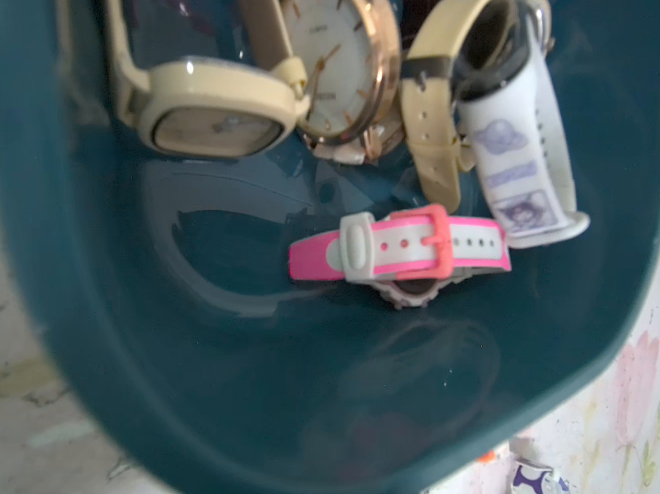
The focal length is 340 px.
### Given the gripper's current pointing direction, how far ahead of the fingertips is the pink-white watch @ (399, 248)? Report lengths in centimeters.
2.0 cm

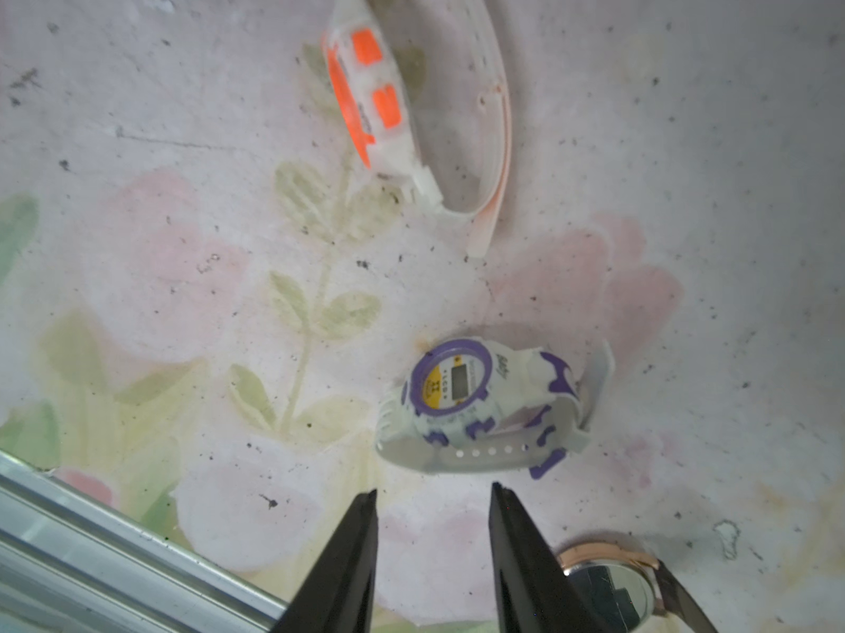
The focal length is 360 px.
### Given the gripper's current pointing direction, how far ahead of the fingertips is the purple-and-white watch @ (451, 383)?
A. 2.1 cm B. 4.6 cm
A.

